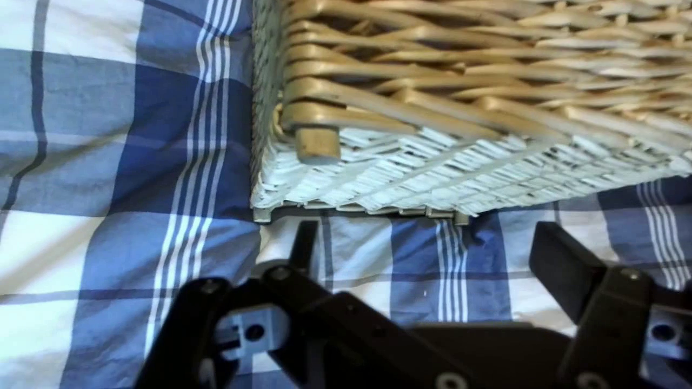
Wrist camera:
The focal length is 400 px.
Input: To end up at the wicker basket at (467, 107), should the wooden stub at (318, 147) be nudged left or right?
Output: right
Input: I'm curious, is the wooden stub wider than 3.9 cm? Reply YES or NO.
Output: NO
